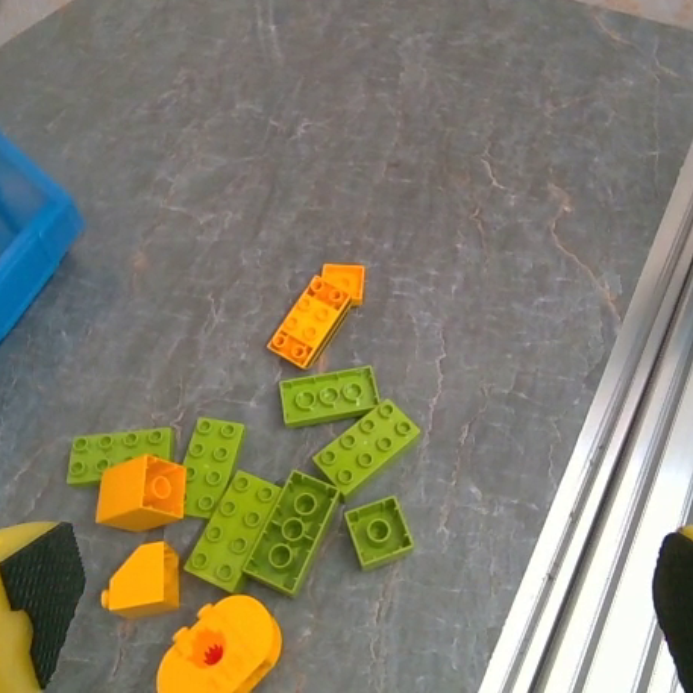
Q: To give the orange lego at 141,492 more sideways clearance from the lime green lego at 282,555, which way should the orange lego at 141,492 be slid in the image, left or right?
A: left
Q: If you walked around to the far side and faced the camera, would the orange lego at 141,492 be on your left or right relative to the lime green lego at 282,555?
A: right
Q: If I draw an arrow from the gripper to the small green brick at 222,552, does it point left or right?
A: left
